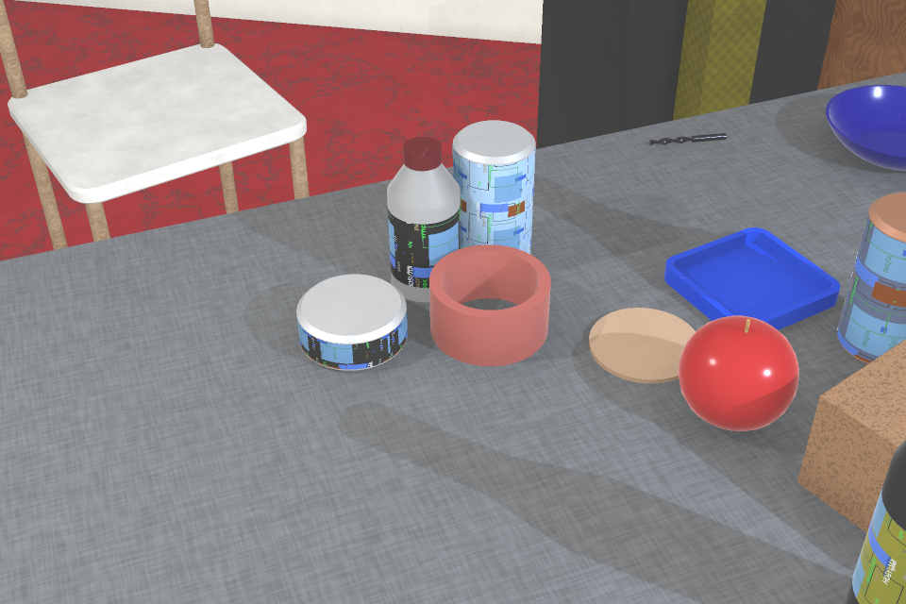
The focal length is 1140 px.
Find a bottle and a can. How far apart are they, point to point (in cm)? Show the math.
Bottle: pixel (421, 217), depth ≈ 88.5 cm
Can: pixel (494, 184), depth ≈ 89.2 cm
Offset in the image plane ≈ 6.3 cm
Depth offset = 89.2 − 88.5 = 0.7 cm
Total distance = √(offset in the image plane² + depth offset²) = √(6.3² + 0.7²) = 6.3 cm
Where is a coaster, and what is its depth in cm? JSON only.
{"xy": [640, 344], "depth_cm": 88.6}
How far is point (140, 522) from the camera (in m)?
0.75
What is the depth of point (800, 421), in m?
0.82
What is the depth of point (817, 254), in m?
0.99
